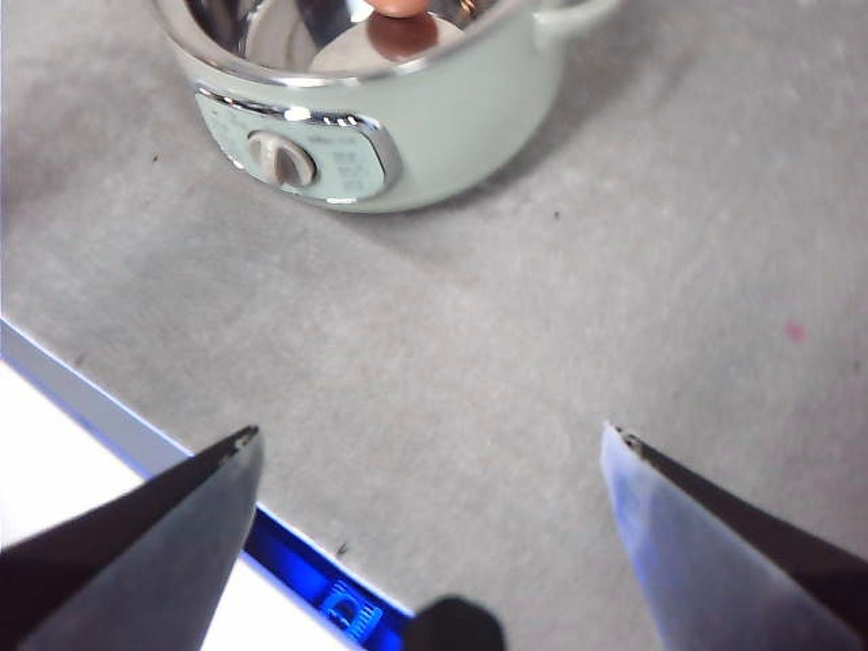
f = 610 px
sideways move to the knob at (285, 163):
Left by 88 millimetres.
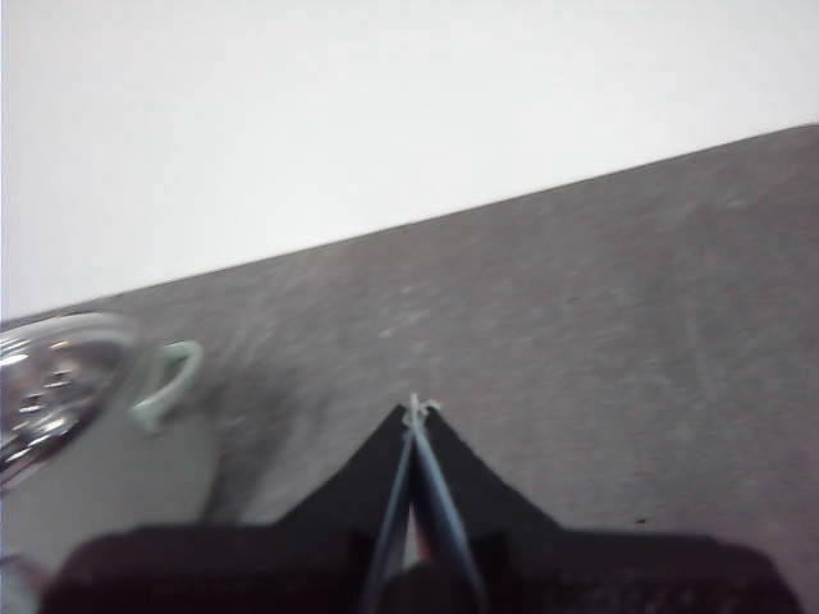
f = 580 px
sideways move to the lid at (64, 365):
Left by 279 millimetres.
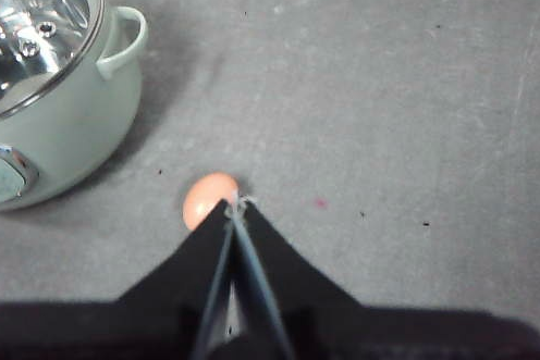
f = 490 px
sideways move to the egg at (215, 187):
Left by 22 millimetres.
